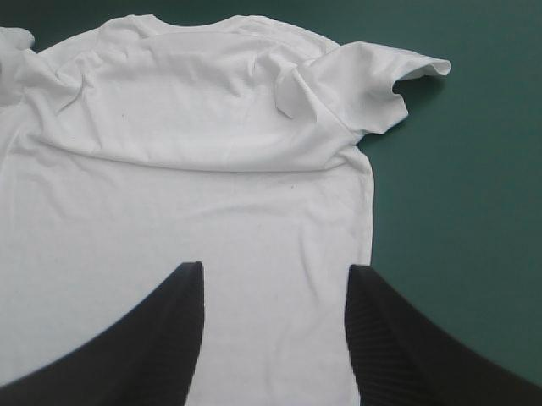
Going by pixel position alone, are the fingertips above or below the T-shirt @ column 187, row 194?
below
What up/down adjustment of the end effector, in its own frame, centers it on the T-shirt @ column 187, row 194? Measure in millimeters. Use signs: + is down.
113
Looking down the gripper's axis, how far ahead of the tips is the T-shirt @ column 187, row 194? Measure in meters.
0.35
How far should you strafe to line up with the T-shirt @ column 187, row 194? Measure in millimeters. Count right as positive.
-100
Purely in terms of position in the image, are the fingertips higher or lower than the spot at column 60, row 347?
higher
